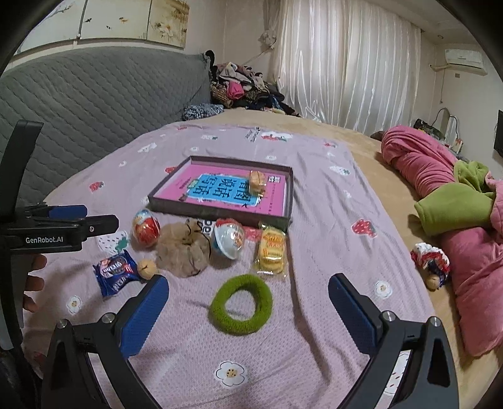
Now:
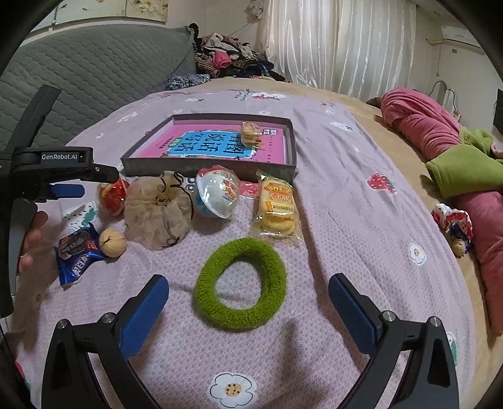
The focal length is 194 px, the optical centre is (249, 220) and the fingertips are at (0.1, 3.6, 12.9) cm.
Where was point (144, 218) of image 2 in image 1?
[174, 253]
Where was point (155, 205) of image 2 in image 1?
[182, 245]
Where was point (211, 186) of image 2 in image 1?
[225, 236]
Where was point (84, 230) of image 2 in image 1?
[121, 255]
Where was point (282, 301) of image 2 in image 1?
[268, 317]
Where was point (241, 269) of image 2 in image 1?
[243, 295]
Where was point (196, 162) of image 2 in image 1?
[212, 208]
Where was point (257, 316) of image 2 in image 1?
[251, 325]
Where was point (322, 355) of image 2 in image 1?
[293, 356]
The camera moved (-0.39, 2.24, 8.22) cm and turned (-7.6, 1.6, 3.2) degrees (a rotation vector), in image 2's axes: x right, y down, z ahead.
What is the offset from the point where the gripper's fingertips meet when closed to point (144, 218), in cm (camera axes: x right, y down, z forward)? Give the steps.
Same point in image 1: (174, 253)
Lens distortion: too large to triangulate
Estimated depth ~ 18.0 cm
Right of the camera ~ -10.9 cm
Down from the camera ~ -0.2 cm
Offset = (right, down, depth) - fingertips = (-10.9, -0.2, 18.0) - (0.1, 3.6, 12.9) = (-11.0, -3.8, 5.1) cm
Would the fingertips close on that exact spot? no
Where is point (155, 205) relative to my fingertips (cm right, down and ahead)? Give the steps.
Same point in image 1: (182, 245)
Lens distortion: too large to triangulate
Estimated depth ~ 18.9 cm
Right of the camera ~ -10.0 cm
Down from the camera ~ -1.5 cm
Offset = (right, down, depth) - fingertips = (-10.0, -1.5, 18.9) - (0.1, 3.6, 12.9) = (-10.1, -5.1, 6.0) cm
Would the fingertips close on that exact spot? no
